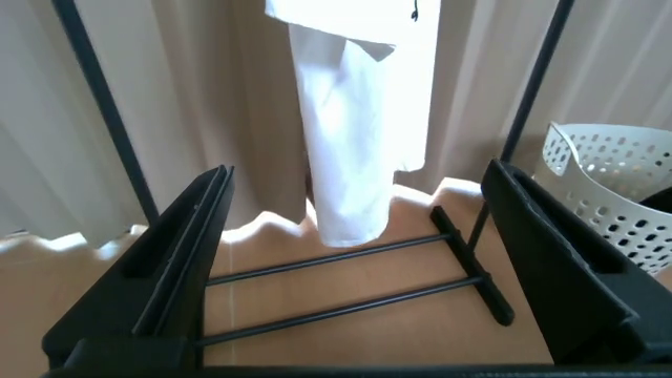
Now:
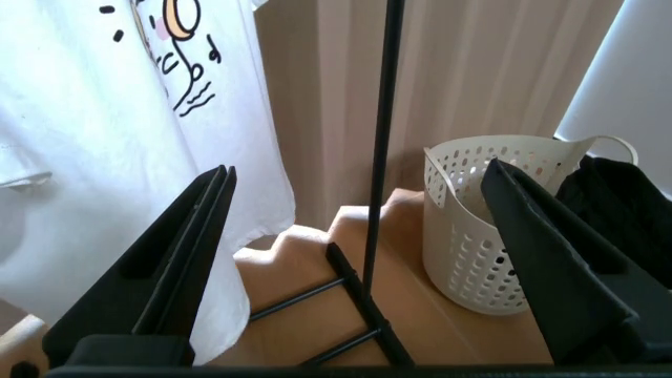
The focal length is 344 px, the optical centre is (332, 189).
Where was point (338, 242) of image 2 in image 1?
[443, 205]
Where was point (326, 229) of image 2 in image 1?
[431, 193]
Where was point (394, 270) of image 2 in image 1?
[492, 237]
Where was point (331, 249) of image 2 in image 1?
[436, 211]
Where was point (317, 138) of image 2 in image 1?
[448, 105]
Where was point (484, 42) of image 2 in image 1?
[620, 34]
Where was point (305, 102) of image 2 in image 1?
[446, 71]
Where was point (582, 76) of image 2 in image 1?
out of view
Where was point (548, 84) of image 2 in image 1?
out of view
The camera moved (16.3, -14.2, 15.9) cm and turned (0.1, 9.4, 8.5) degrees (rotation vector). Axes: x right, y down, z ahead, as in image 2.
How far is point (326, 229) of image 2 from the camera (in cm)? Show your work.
In image 1: (431, 193)
Lens distortion: small
Corrected for the turn = (431, 193) rotated by (-0.1, -9.4, -8.5) degrees = (372, 183)
Shift in x = 372 - 326 = 46 px
Pixels from centre = 372 - 332 = 40 px
Depth = (focal length * move right - pixels from centre * move ahead) / shift = (344 * 16.3 - 40 * 15.9) / 46 = (5607.2 - 636) / 46 = 4971.2 / 46 = 108.1 cm
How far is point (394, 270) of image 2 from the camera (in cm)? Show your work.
In image 1: (492, 237)
Lens distortion: small
Corrected for the turn = (492, 237) rotated by (-0.1, -9.4, -8.5) degrees = (433, 216)
Shift in y = 216 - 270 = -54 px
Pixels from centre = 216 - 189 = 27 px
Depth = (focal length * move down - pixels from centre * move ahead) / shift = (344 * (-14.2) - 27 * 15.9) / (-54) = (-4884.8 - 429.3) / (-54) = -5314.1 / (-54) = 98.4 cm
